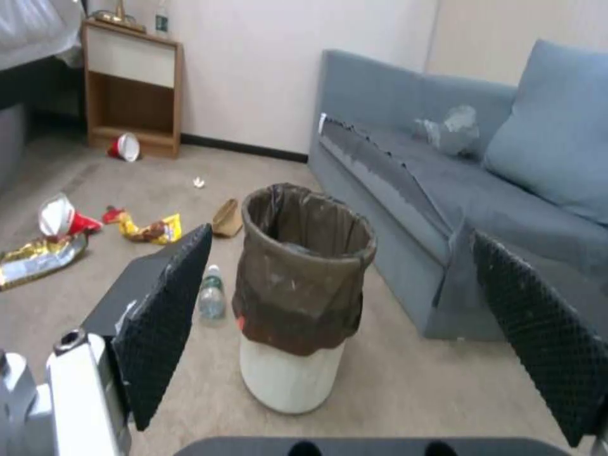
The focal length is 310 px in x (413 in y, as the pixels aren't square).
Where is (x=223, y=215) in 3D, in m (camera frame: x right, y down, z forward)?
(-0.278, -0.038, 1.059)

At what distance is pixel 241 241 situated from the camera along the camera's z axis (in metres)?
1.02

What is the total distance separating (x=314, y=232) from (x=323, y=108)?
1235mm

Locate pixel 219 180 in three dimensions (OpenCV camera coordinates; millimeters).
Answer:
(-388, -170, 1410)

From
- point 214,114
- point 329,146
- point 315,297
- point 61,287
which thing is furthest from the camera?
point 214,114

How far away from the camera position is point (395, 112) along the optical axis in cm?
183.7

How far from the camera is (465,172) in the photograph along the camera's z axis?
1.08 metres

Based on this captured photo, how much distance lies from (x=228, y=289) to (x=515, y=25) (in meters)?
1.55

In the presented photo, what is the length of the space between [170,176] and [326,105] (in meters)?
0.90

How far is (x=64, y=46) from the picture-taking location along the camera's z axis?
1.12 meters

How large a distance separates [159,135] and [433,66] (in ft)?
5.33

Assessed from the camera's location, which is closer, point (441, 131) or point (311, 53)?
point (441, 131)

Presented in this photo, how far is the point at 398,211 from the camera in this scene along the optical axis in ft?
2.98

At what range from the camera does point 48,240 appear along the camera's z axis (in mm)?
719

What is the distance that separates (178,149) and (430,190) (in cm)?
124.7

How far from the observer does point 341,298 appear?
47.9 cm

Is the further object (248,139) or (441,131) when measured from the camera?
(248,139)

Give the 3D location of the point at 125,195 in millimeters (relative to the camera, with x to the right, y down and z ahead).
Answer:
(-641, -94, 1097)

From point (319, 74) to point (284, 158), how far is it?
427 mm

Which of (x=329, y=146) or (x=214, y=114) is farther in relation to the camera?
(x=214, y=114)

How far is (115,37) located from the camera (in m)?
1.28

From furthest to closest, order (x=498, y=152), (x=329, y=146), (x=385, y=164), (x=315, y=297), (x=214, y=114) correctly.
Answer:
(x=214, y=114)
(x=329, y=146)
(x=498, y=152)
(x=385, y=164)
(x=315, y=297)

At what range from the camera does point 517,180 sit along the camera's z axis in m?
1.12
